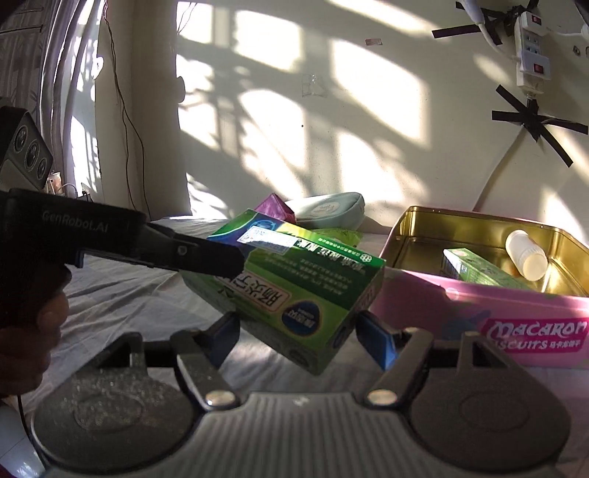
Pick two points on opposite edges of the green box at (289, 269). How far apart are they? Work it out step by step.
True size: about 7.0 cm
Endpoints: (247, 331), (315, 232)
Size in the image = sqrt((315 - 247)^2 + (331 - 232)^2) = 120 px
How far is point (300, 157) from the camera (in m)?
0.552
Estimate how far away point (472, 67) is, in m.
0.338
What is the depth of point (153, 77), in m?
0.618
